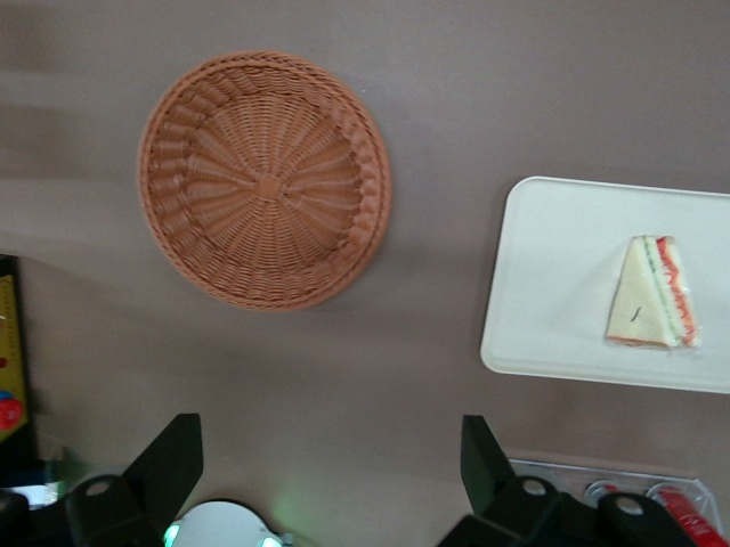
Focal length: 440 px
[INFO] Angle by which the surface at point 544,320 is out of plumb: 90°
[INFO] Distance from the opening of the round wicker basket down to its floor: 4.5 cm
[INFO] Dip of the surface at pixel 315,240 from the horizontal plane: 0°
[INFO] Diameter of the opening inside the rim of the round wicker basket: 27.5 cm
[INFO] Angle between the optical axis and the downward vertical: 16°
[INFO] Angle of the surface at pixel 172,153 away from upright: 33°
